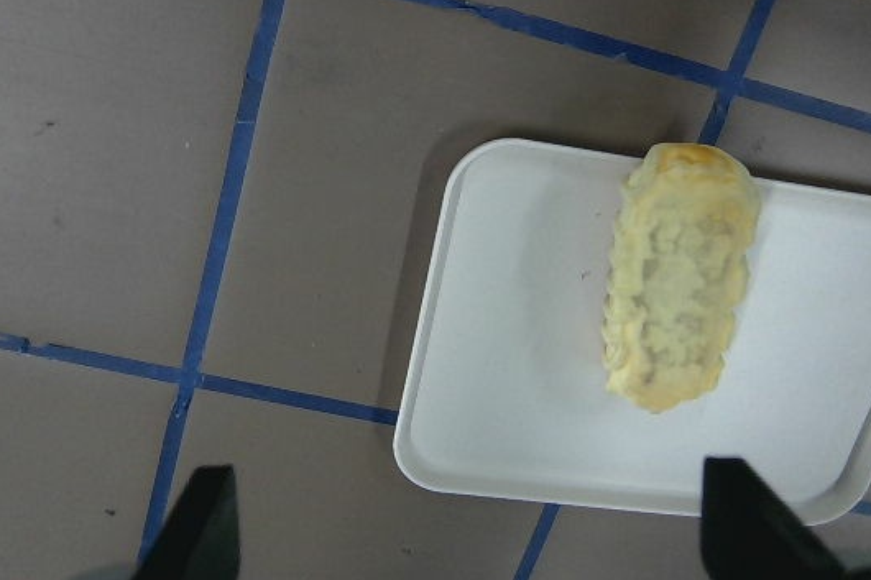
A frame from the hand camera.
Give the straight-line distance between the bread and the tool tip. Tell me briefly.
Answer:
Measured from the fingertips, the bread is 24.3 centimetres away.
